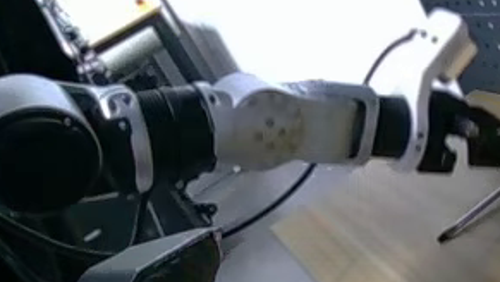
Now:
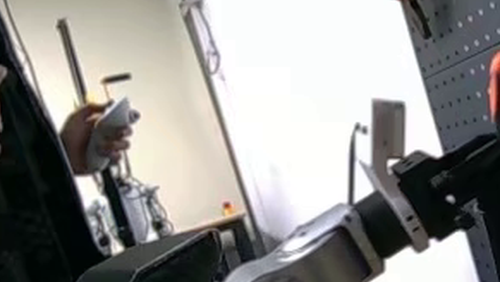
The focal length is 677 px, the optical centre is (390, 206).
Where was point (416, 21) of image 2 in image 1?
out of view
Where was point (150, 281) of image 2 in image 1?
on the gripper
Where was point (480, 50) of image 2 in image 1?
out of view
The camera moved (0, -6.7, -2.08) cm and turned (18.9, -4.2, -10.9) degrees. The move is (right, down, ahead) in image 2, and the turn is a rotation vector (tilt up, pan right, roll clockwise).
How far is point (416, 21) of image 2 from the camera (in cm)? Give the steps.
Match in image 1: out of view, so can't triangulate
Depth ≈ 73.0 cm
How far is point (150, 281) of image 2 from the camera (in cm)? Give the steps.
Match in image 1: it moves with the camera, so can't triangulate
Depth ≈ 7.7 cm
